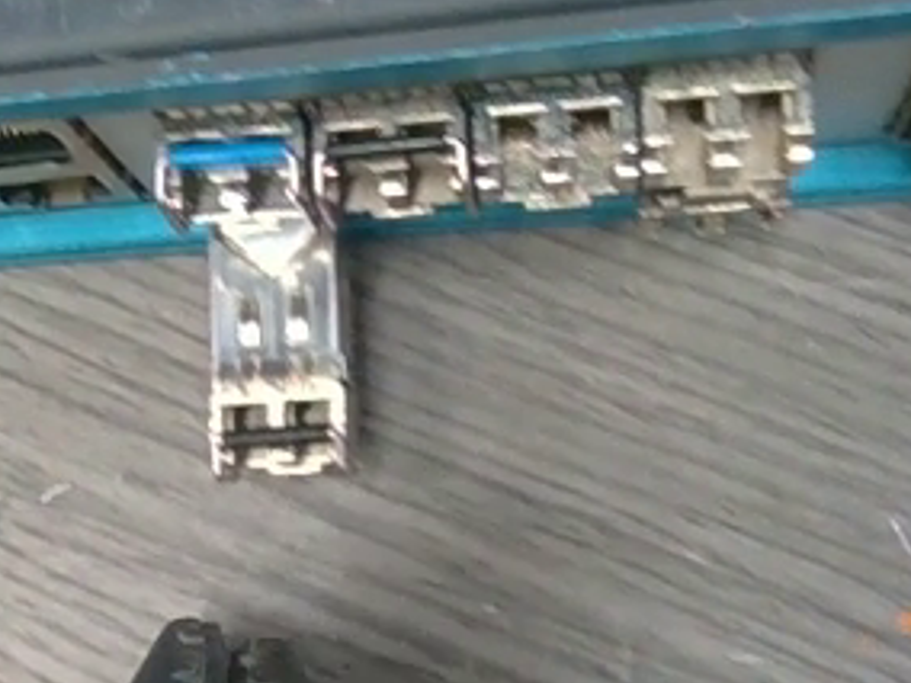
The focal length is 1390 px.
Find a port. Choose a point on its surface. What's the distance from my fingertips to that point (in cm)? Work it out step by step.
Where the fingertips would meet: at (228, 670), depth ≈ 14.9 cm
Port: at (720, 107), depth ≈ 11.7 cm
Forward = object depth - fingertip depth = 11.7 - 14.9 = -3.2 cm
Right of the fingertips ≈ 4.2 cm
Down from the fingertips ≈ -5.1 cm
Total distance = √(forward² + right² + down²) = √((-3.2)² + 4.2² + (-5.1)²) = 7.3 cm
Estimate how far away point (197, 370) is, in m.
0.158
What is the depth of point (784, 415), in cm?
14.3
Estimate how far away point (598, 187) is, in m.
0.125
